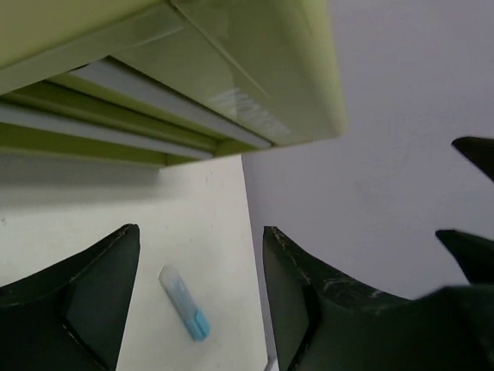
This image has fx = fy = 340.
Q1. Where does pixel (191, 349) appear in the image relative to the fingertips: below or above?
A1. below

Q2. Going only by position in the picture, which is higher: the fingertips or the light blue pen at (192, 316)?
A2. the fingertips

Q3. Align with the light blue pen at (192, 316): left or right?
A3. left

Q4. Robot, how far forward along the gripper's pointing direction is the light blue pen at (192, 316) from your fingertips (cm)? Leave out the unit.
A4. 6.1

